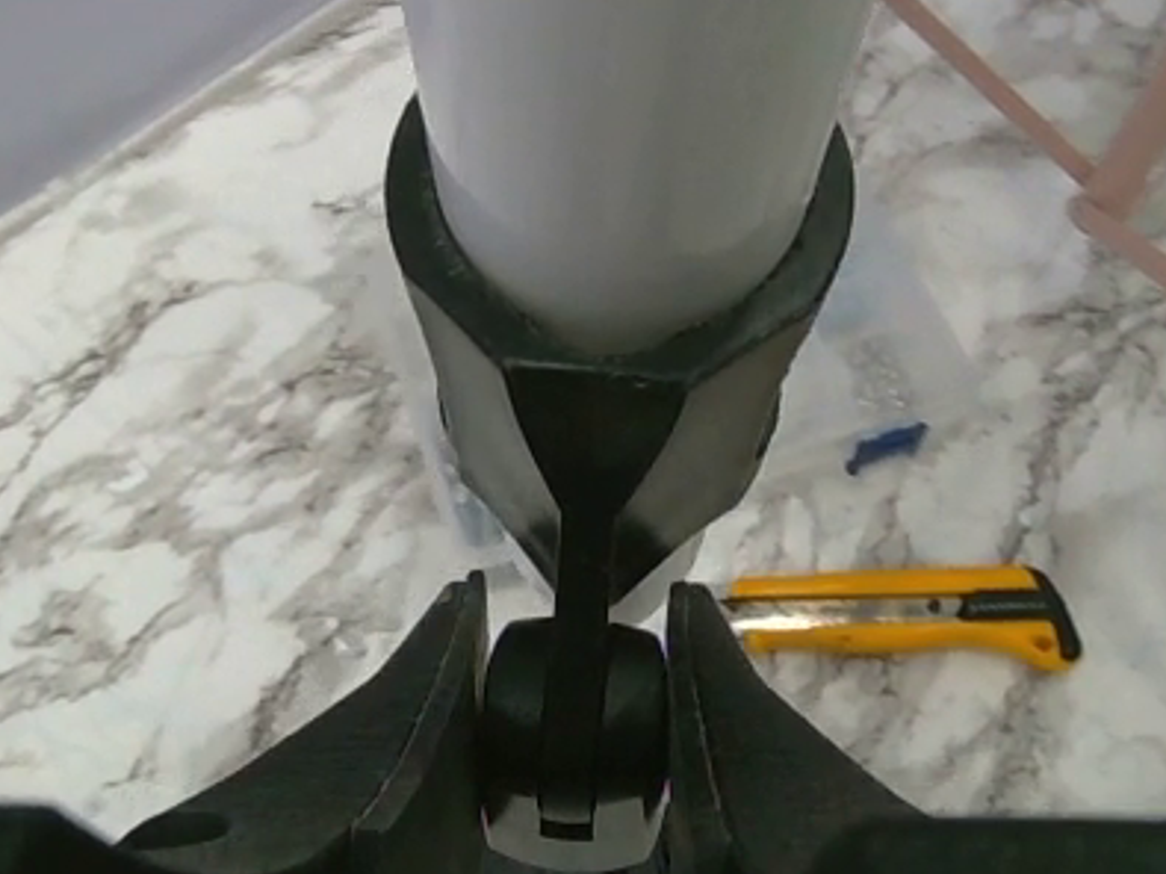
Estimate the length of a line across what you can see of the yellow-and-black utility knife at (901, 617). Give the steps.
Physical size: about 3.0 cm
Edge pixels: (899, 654), (904, 571)
Apparent size = sqrt((904 - 899)^2 + (654 - 571)^2) = 83 px
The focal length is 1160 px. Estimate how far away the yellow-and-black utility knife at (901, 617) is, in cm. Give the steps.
Depth = focal length * physical size / apparent size = 1160 * 3.0 / 83 = 41.9 cm
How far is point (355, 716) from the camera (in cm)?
9.9
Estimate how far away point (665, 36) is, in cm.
7.8
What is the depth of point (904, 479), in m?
0.456
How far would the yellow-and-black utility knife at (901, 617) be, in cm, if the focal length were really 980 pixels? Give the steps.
Depth = focal length * physical size / apparent size = 980 * 3.0 / 83 = 35.4 cm
